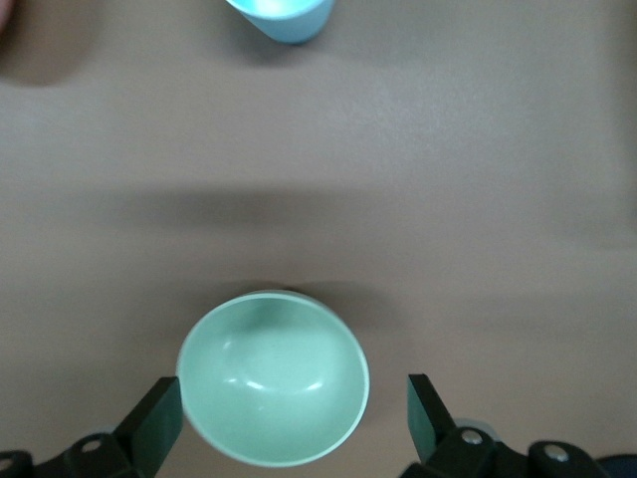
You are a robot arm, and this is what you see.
which way do i move the gripper sideways to line up with the green bowl @ x=271, y=376?
A) left
B) right
A) left
With a forward move of 1 inch, do the fingertips end up beyond where they'd be level with the cup @ x=284, y=19?
A) Yes
B) No
B) No
If the robot picked up the cup @ x=284, y=19 and set it down at the green bowl @ x=271, y=376, would the object move farther from the camera or closer to the camera?
A) farther
B) closer
A) farther
With respect to the image's vertical axis, is the cup @ x=284, y=19 displaced down or up from the green bowl @ x=271, y=376?
A) up
B) down
A) up
